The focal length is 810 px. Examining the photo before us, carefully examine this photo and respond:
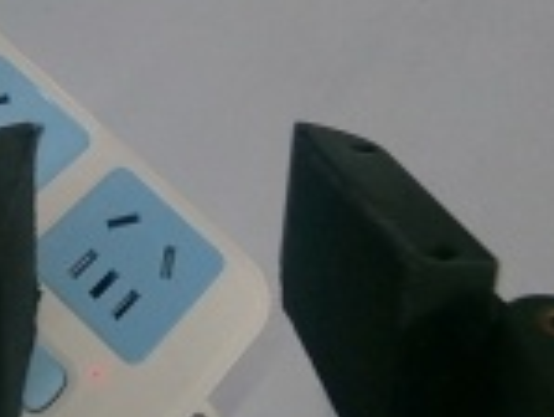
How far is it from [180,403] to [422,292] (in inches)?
4.17

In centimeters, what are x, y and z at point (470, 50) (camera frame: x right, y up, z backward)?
(6.2, 5.3, -28.4)

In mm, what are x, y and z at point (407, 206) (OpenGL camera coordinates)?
(13, 0, -87)

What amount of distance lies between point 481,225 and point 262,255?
0.229 ft

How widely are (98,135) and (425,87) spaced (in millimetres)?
122

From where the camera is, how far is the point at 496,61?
0.937 feet

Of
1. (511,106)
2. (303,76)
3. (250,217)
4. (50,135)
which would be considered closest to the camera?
(50,135)

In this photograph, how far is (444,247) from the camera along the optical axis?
0.265 ft

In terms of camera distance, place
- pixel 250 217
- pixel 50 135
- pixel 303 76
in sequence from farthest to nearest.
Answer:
pixel 303 76, pixel 250 217, pixel 50 135

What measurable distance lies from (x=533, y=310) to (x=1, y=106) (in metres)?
0.138

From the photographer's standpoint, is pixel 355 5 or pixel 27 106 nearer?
pixel 27 106

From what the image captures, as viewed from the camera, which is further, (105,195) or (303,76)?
(303,76)

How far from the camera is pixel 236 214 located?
22.8 cm

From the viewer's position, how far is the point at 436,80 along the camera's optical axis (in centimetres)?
27.3

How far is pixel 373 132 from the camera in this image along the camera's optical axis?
256 mm

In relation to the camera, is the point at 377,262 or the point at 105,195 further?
the point at 105,195

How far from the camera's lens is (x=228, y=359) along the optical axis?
181 mm

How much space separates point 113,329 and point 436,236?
0.349 ft

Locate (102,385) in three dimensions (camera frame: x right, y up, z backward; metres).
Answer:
(-0.036, -0.037, -0.168)

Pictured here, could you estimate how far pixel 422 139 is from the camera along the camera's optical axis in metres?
0.261

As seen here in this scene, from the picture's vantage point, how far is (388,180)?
9.2 centimetres

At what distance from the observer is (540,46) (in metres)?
0.295

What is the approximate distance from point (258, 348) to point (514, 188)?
10.0cm
